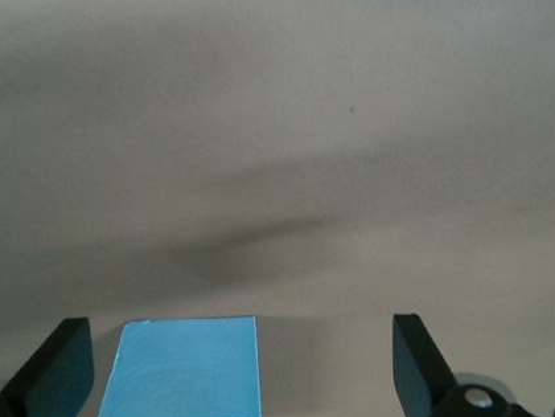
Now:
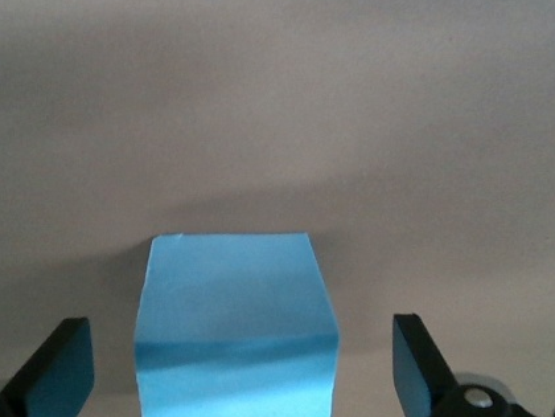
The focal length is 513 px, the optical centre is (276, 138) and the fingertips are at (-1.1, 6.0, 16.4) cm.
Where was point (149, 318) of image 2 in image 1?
[112, 405]
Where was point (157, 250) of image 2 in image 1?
[127, 337]
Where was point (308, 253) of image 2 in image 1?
[249, 338]
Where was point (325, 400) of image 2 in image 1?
out of view
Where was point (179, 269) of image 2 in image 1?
[142, 356]
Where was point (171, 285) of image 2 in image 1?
[133, 373]
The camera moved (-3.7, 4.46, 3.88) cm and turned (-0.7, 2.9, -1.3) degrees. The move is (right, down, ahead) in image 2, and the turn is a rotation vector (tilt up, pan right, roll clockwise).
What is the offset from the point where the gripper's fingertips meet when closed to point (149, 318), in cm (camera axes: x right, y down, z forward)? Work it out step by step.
Match in image 1: (112, 405)
Lens distortion: small
With the camera's turn undone = (112, 405) rotated by (0.7, -2.9, 1.3) degrees = (78, 398)
Parallax in y = 398 − 318 = 80 px
Pixels from centre = 398 − 138 = 260 px
Depth = (focal length × move down − pixels from centre × move ahead) ÷ parallax = (513 × 4.46 − 260 × 3.88) ÷ 80 = (2287.98 − 1008.8) ÷ 80 = 1279.18 ÷ 80 = 16.0 cm
Right of the camera = (x − centre x) × depth ÷ focal length = (149 − 276) × 16.0 ÷ 513 = -4.0 cm
Down from the camera = (y − centre y) × depth ÷ focal length = (318 − 138) × 16.0 ÷ 513 = 5.6 cm
Offset = (right, down, depth) − fingertips = (-4.0, 5.6, 16.0) − (-1.1, 6.0, 16.4) = (-2.9, -0.4, -0.4) cm
If I closed now, would that point be between the fingertips? maybe
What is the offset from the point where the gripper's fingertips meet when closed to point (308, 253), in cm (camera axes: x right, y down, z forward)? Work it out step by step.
Match in image 1: (249, 338)
Lens distortion: small
With the camera's turn undone = (249, 338) rotated by (0.7, -2.9, 1.3) degrees = (219, 331)
Parallax in x = 219 − 308 = -89 px
Pixels from centre = 219 − 276 = -57 px
Depth = (focal length × move right − pixels from centre × move ahead) ÷ parallax = (513 × (-3.7) − (-57) × 3.88) ÷ (-89) = (-1898.1 − (-221.16)) ÷ (-89) = -1676.94 ÷ (-89) = 18.8 cm
Right of the camera = (x − centre x) × depth ÷ focal length = (308 − 276) × 18.8 ÷ 513 = 1.2 cm
Down from the camera = (y − centre y) × depth ÷ focal length = (253 − 138) × 18.8 ÷ 513 = 4.2 cm
Offset = (right, down, depth) − fingertips = (1.2, 4.2, 18.8) − (-1.1, 6.0, 16.4) = (2.3, -1.8, 2.4) cm
If I closed now, would that point be between the fingertips? no
